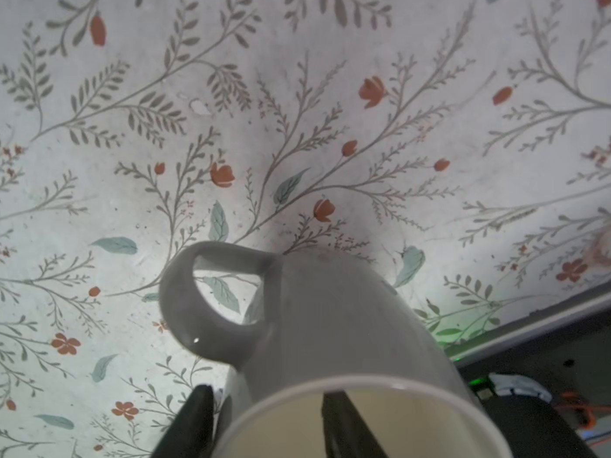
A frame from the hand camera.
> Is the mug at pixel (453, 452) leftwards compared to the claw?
No
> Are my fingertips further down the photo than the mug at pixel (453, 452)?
No
